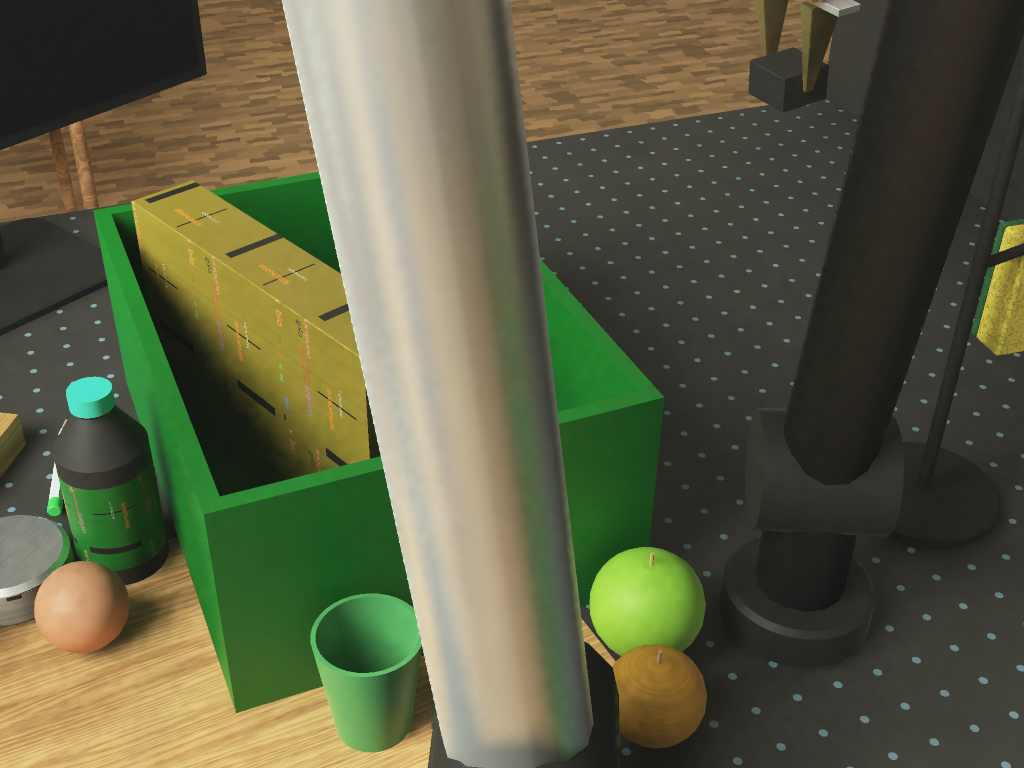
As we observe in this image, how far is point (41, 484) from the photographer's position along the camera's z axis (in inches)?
40.32

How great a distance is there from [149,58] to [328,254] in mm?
343

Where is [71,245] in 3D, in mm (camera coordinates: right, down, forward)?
(-448, -141, 1316)

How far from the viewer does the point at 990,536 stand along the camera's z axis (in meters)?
0.99

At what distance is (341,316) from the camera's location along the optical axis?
33.99 inches

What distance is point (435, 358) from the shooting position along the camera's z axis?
49.2 cm

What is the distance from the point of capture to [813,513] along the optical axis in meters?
0.81

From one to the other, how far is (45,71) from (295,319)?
20.48 inches

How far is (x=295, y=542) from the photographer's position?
2.556 feet

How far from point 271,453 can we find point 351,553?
0.21 m

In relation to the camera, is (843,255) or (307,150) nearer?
(843,255)

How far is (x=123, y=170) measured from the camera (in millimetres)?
3277

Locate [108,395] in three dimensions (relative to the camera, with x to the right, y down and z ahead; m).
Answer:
(-0.270, 0.008, 0.866)

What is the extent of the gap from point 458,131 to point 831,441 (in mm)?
409

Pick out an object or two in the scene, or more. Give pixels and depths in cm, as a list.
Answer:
- cup [368,648]: 83.1 cm
- ball [81,607]: 84.2 cm

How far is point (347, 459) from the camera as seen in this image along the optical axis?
89.4 centimetres

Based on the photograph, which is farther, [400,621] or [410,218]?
[400,621]

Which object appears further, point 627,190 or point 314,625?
point 627,190
